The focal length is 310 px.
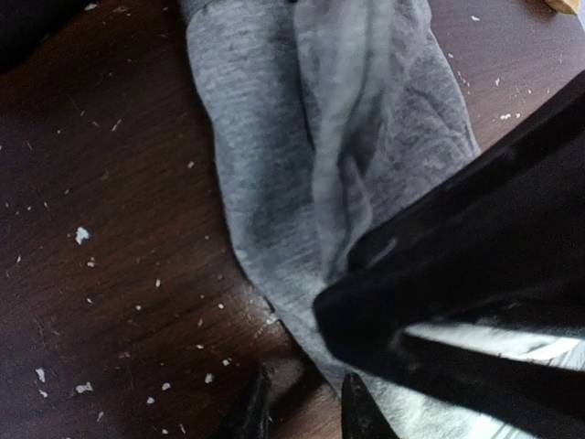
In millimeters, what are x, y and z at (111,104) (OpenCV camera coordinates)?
(-58, -37, 76)

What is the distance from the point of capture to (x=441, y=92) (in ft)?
0.302

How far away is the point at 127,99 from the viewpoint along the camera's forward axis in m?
0.078

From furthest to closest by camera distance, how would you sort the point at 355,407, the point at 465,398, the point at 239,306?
the point at 239,306 → the point at 355,407 → the point at 465,398

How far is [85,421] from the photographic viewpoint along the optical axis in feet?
0.237

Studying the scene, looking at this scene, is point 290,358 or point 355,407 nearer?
point 355,407

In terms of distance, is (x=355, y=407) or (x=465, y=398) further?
(x=355, y=407)

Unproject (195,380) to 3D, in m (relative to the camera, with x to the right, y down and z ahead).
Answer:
(-0.034, 0.049, 0.087)

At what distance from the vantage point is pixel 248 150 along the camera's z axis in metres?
0.077

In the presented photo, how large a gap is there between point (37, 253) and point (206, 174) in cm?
5.9

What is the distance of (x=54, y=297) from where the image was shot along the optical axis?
0.071 m

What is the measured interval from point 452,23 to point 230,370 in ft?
0.636

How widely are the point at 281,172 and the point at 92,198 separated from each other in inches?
2.21

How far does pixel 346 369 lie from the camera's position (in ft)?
0.297

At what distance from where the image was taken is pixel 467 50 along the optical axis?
0.131 m

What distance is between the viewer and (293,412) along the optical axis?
99 mm

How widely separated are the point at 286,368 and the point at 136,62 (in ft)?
0.369
